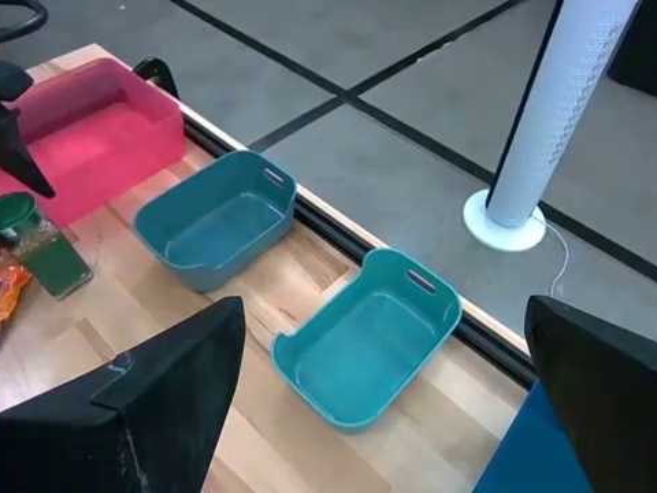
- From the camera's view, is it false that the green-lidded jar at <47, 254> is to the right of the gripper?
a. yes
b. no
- a. yes
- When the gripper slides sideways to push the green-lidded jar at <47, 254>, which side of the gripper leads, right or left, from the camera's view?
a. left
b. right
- a. left
